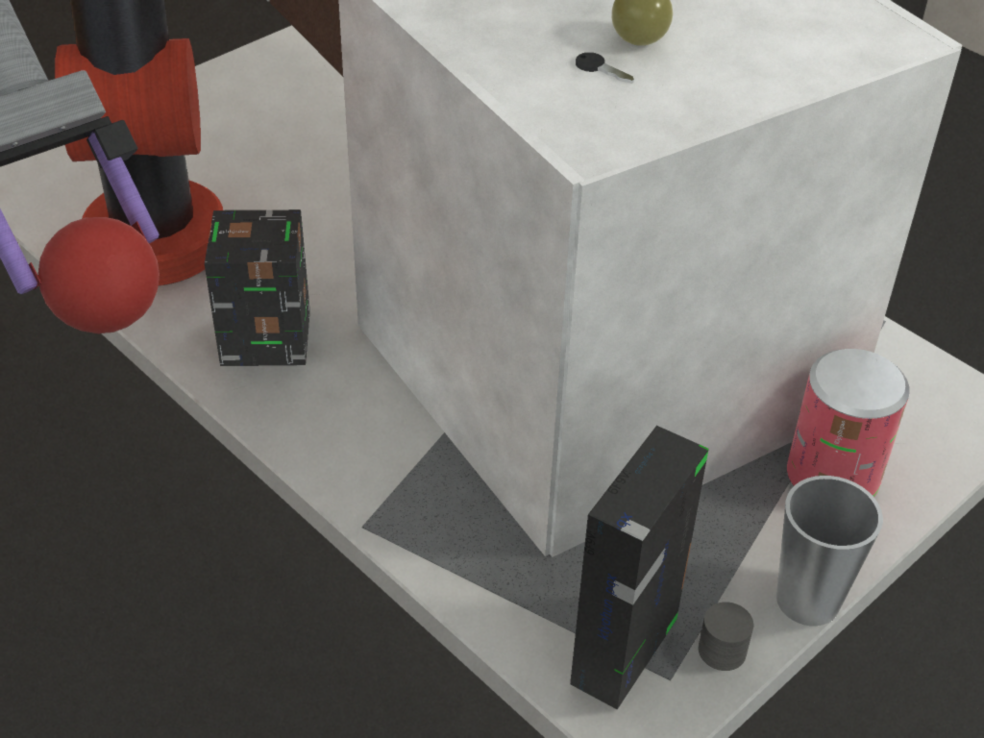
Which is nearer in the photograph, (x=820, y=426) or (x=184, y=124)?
(x=820, y=426)

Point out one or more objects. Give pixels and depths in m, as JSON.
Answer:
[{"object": "key", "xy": [599, 64], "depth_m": 0.905}, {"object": "cup", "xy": [816, 563], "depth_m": 0.953}]

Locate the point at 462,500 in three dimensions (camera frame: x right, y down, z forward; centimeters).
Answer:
(-2.3, 10.3, 109.0)

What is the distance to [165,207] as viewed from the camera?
1245 mm

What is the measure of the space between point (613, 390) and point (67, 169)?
0.705 m

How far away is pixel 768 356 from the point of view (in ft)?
3.415

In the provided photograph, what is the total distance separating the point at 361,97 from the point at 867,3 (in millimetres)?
371

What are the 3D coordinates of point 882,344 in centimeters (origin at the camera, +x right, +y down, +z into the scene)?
(34.6, -2.2, 123.4)

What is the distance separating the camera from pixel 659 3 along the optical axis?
90.2 centimetres

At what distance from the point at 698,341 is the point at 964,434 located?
1.024 ft

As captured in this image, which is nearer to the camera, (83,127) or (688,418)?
(83,127)

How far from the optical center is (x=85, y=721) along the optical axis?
6.367 feet

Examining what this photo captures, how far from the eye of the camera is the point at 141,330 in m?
1.226

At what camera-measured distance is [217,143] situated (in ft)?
4.709

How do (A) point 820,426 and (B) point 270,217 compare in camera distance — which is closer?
(A) point 820,426

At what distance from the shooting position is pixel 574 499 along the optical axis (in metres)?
1.017

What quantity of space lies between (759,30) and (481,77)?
20.0cm

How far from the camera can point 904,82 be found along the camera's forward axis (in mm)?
922
